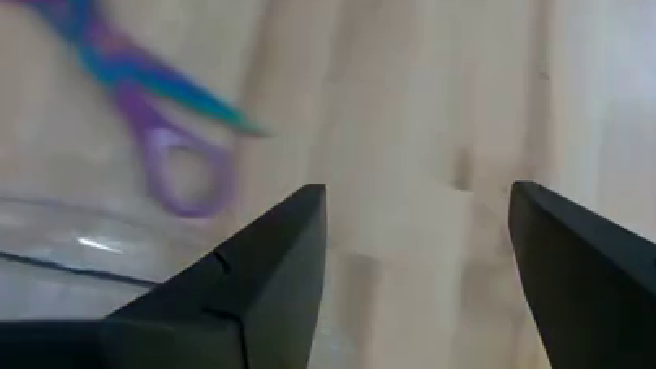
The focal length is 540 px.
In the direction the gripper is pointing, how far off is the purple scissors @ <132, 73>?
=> 14.1 cm
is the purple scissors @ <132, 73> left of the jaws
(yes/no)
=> Yes
